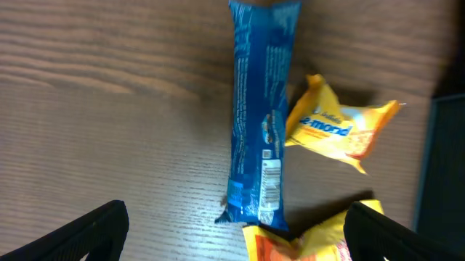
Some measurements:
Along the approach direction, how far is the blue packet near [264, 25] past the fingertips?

12.0 cm

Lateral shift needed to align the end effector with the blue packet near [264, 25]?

right 2.2 cm

